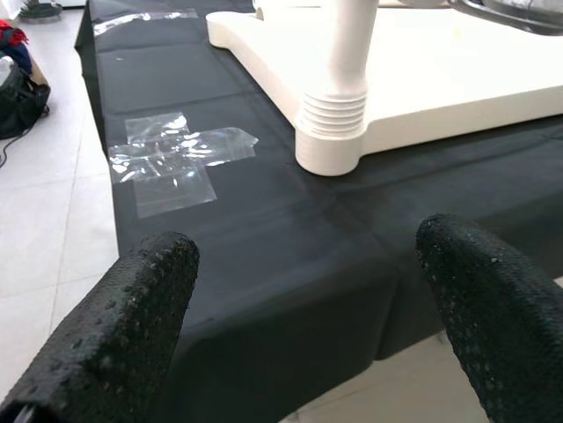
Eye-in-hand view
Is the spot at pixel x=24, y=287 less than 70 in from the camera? Yes
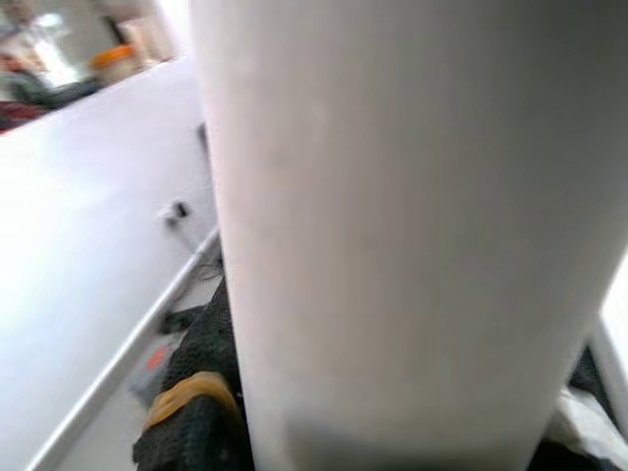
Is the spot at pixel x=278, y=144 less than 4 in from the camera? Yes
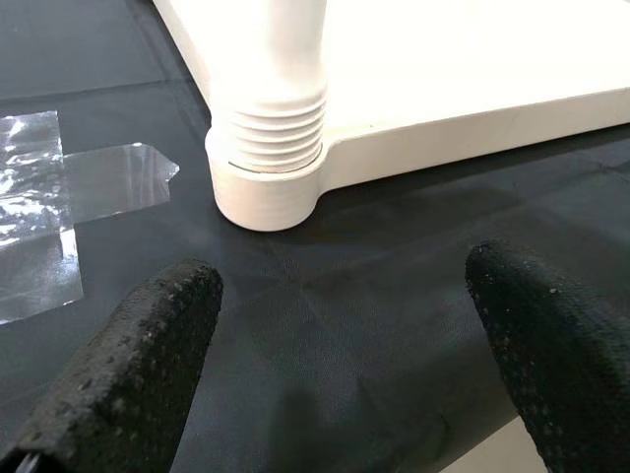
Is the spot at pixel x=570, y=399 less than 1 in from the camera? No
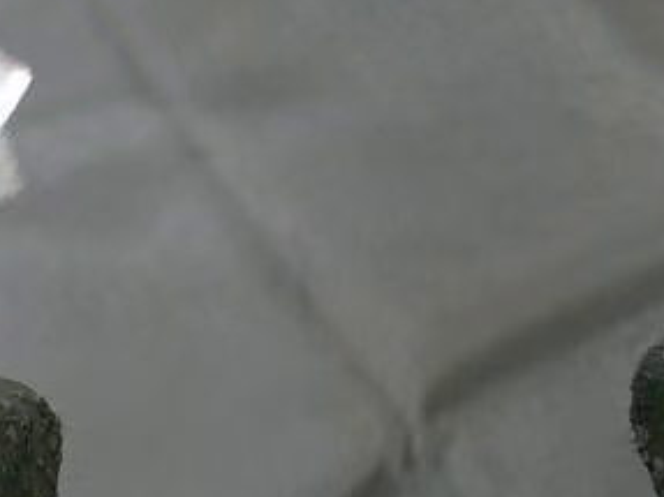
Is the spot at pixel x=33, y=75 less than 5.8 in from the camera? No
